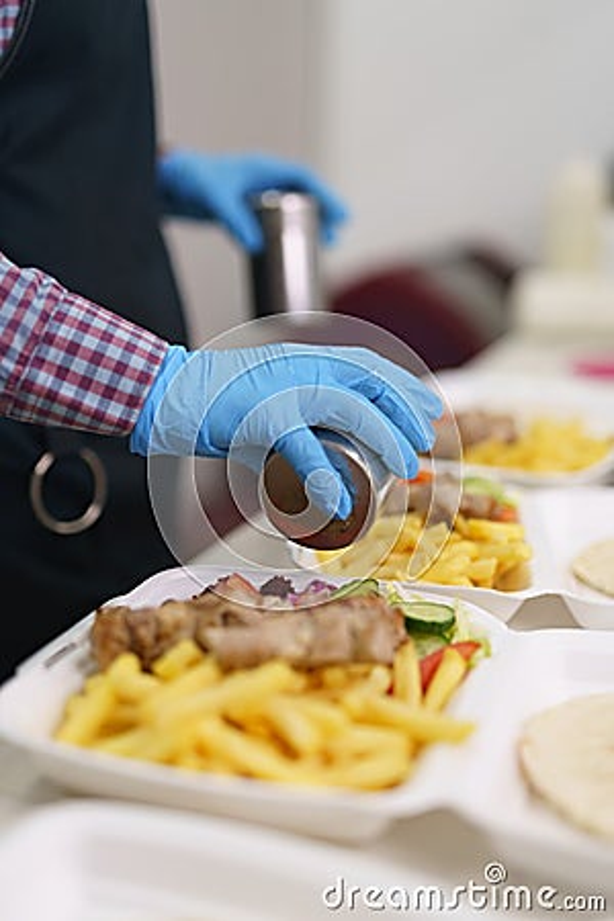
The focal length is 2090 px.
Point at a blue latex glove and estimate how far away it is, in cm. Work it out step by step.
Position in the image: (287, 410)
Edges: (144, 406), (439, 414)
Span in the image = √((439 - 144)² + (414 - 406)²) = 295 px
Actual span ≈ 15.4 cm
Depth = focal length × actual span / span in the image = 2090 × 15.4 / 295 = 109.1 cm
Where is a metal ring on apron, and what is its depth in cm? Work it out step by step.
Position in the image: (91, 508)
Edges: (54, 531), (89, 449)
Span in the image = √((89 - 54)² + (531 - 449)²) = 89 px
Actual span ≈ 6.0 cm
Depth = focal length × actual span / span in the image = 2090 × 6.0 / 89 = 140.9 cm
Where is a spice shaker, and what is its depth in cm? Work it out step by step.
Position in the image: (308, 514)
Edges: (265, 508), (387, 486)
Span in the image = √((387 - 265)² + (508 - 486)²) = 124 px
Actual span ≈ 6.5 cm
Depth = focal length × actual span / span in the image = 2090 × 6.5 / 124 = 109.6 cm
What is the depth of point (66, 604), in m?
1.42
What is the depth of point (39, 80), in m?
1.36
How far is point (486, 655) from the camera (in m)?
1.04
